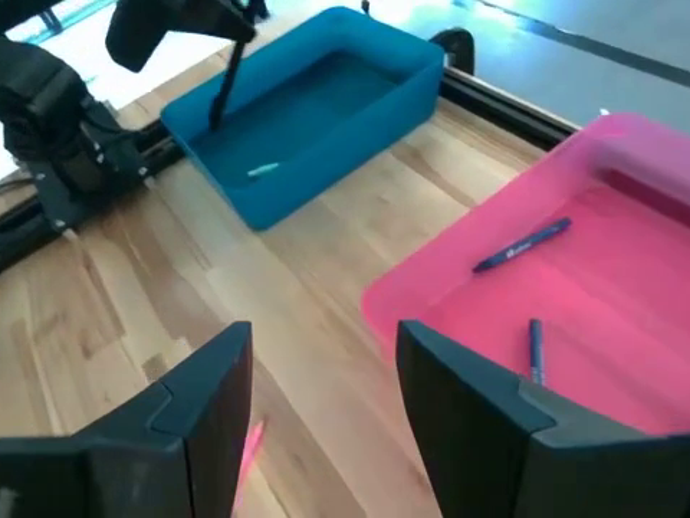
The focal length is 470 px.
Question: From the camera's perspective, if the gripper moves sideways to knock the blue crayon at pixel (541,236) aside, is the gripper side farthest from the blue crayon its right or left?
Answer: left

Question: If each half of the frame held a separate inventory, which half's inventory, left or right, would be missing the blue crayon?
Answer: left

